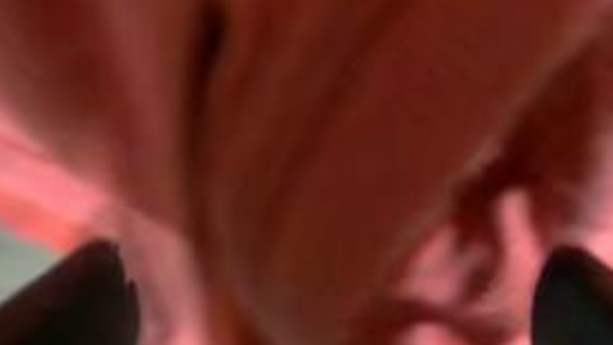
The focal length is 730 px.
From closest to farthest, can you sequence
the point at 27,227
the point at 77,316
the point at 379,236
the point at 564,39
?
1. the point at 77,316
2. the point at 564,39
3. the point at 379,236
4. the point at 27,227

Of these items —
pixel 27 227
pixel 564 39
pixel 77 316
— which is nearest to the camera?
pixel 77 316

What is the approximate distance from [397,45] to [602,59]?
36 mm

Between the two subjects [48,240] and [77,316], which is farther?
[48,240]

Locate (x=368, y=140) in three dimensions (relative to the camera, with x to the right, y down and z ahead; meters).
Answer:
(0.011, -0.006, 0.129)

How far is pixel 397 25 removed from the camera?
0.388ft

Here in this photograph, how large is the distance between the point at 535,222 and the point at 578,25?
43 millimetres

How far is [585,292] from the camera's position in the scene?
0.275ft

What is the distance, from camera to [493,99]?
0.120 metres

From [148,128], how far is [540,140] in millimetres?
73

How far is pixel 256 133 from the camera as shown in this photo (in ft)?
0.440

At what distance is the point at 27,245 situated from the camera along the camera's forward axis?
0.170 metres

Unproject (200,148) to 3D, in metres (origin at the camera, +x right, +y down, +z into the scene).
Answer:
(-0.020, -0.005, 0.141)

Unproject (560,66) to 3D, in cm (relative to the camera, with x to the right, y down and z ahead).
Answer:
(4.3, -1.8, 12.0)

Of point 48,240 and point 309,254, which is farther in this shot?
point 48,240

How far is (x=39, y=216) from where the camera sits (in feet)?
0.527

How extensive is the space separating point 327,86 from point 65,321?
0.061 metres

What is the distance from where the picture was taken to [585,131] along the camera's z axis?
0.130 m

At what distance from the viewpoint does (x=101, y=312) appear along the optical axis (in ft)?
0.298

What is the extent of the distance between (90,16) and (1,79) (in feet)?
0.073

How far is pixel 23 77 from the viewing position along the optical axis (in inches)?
5.34

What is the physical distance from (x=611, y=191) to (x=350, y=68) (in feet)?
0.189

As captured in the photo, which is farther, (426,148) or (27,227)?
(27,227)
